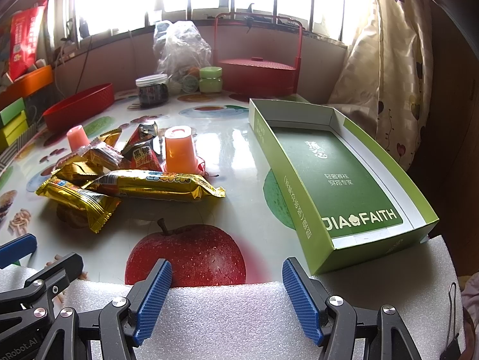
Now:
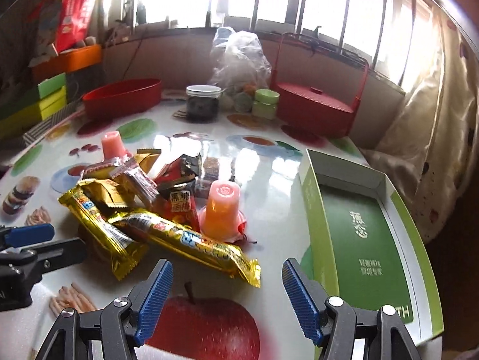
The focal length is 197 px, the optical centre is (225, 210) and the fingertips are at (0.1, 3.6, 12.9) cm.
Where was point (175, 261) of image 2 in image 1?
[146, 205]
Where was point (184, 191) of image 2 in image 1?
[144, 147]
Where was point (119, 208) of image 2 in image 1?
[90, 176]
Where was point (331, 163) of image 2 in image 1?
[278, 107]
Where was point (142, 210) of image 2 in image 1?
[110, 172]
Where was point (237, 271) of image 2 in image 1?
[200, 188]
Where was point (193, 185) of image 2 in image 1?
[151, 142]
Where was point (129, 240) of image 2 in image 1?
[101, 195]
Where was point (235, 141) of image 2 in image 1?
[188, 112]
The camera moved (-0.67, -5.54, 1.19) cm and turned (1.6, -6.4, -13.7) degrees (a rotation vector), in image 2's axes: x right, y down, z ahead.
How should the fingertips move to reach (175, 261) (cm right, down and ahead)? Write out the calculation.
Match in image 1: (146, 205)
Lens distortion: small
With the camera's turn undone = (146, 205) rotated by (-1.6, 6.4, 13.7) degrees = (173, 195)
Shift in y = 195 - 261 = -66 px
Pixels from centre = 195 - 210 = -15 px
Depth = (focal length * move down - pixels from centre * move ahead) / shift = (197 * (-5.54) - (-15) * 1.19) / (-66) = (-1091.38 - (-17.85)) / (-66) = -1073.53 / (-66) = 16.3 cm
Right of the camera: about -4.3 cm
Down from the camera: about 4.4 cm
Offset = (right, down, depth) - fingertips = (-4.3, 4.4, 16.3) - (0.1, 3.6, 12.9) = (-4.4, 0.8, 3.4) cm
Between the fingers? no
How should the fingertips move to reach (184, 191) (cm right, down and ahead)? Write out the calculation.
Match in image 1: (144, 147)
Lens distortion: too large to triangulate
Estimated depth: about 17.3 cm
Right of the camera = (x - centre x) * depth / focal length = (184 - 225) * 17.3 / 197 = -3.6 cm
Down from the camera = (y - centre y) * depth / focal length = (191 - 210) * 17.3 / 197 = -1.7 cm
Offset = (right, down, depth) - fingertips = (-3.6, -1.7, 17.3) - (0.1, 3.6, 12.9) = (-3.7, -5.3, 4.4) cm
Between the fingers? no
